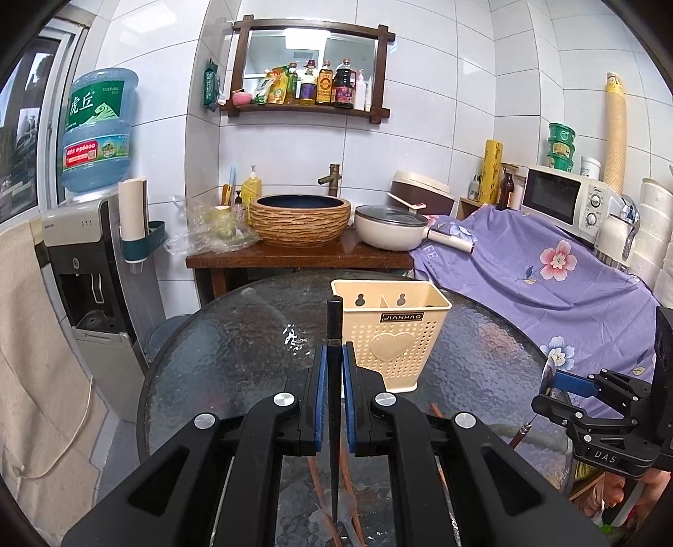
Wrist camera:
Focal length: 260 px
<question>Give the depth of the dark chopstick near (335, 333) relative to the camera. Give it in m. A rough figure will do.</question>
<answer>~0.11 m</answer>
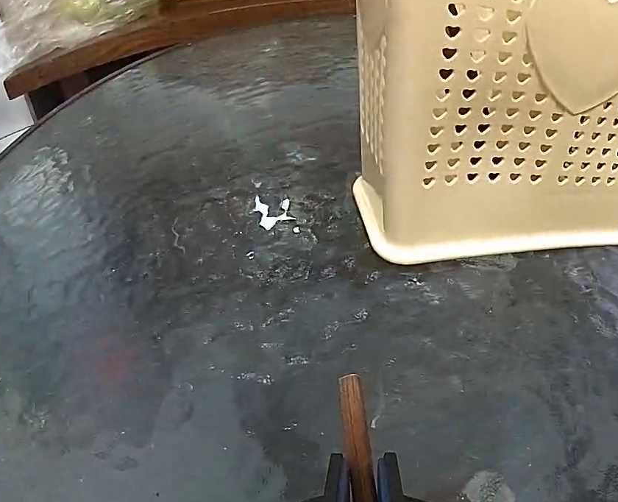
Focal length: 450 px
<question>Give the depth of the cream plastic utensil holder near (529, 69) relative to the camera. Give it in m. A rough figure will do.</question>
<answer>~0.12 m</answer>
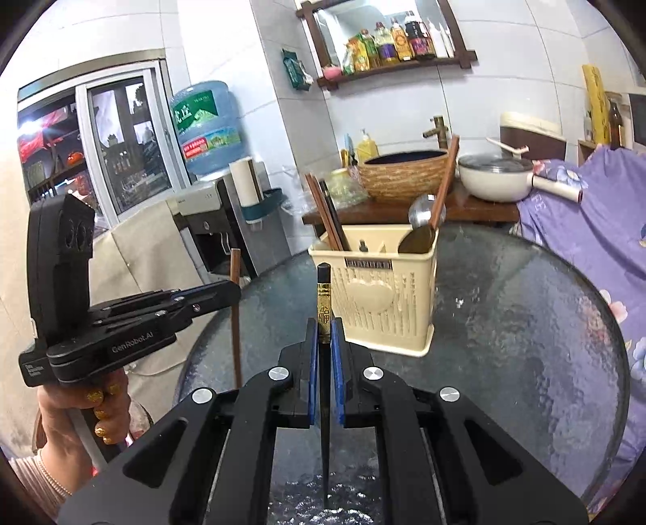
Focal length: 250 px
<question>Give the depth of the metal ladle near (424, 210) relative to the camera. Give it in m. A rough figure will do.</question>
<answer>~0.27 m</answer>
